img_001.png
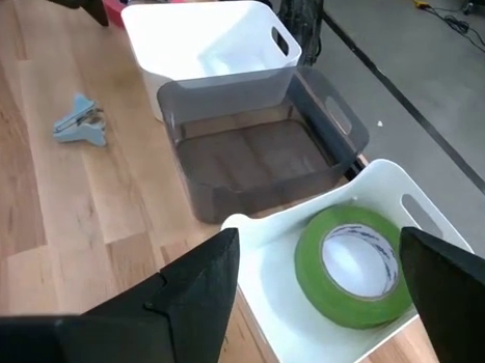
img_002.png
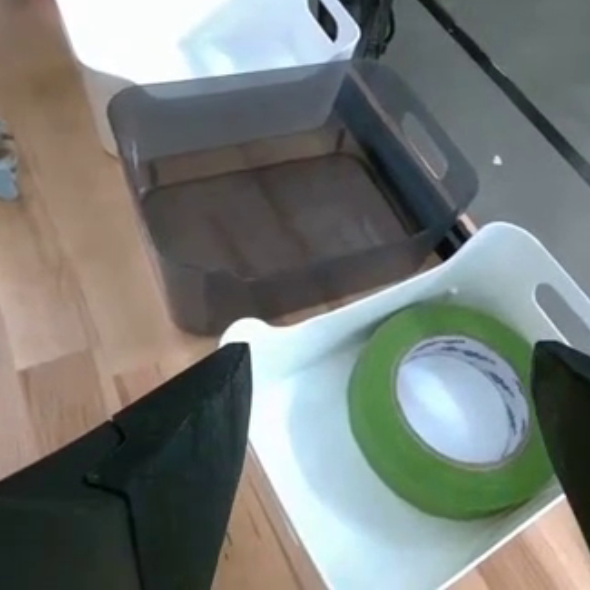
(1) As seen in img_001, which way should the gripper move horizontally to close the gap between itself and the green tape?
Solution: Right
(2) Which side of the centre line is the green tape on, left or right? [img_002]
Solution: Right
